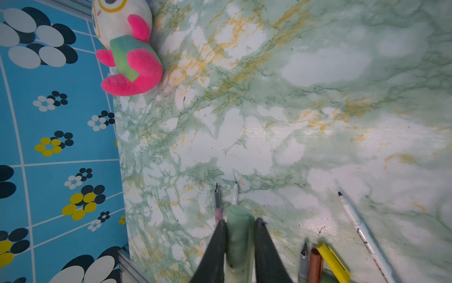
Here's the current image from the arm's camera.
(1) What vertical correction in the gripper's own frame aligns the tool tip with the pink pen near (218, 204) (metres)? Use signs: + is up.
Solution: -0.127
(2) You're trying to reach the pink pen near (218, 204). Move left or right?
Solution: left
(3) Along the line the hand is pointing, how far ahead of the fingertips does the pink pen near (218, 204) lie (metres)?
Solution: 0.128
